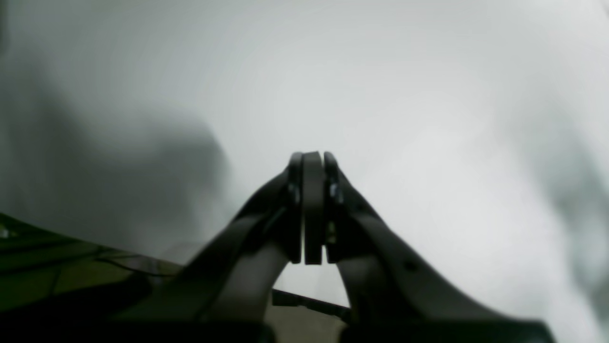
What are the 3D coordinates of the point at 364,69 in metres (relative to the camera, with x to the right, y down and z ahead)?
(0.040, -0.077, 0.191)

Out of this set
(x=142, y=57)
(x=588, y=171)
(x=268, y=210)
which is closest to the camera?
(x=268, y=210)

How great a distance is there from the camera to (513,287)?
166mm

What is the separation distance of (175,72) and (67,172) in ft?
0.44

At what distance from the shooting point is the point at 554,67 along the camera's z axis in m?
0.17

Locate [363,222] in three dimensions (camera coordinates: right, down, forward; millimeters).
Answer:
(16, 14, 77)

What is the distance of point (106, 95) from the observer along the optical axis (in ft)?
0.76

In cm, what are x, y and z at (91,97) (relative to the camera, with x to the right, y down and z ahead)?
(-19.9, -7.0, 23.3)

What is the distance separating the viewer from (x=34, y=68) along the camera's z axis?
247 mm

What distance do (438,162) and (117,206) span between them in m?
0.26

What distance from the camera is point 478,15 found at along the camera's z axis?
0.18m

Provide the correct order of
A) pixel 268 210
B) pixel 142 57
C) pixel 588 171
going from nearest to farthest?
pixel 268 210 < pixel 588 171 < pixel 142 57

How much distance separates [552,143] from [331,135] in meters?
0.15

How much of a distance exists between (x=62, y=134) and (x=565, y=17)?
41.3 centimetres

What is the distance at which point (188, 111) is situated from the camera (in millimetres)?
214

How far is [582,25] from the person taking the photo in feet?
0.55

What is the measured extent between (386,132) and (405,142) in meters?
0.01

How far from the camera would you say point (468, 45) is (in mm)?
180

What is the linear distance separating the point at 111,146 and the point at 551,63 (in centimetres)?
34.4

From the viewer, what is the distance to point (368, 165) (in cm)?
18.5

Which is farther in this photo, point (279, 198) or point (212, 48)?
point (212, 48)

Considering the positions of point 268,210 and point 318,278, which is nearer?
point 268,210
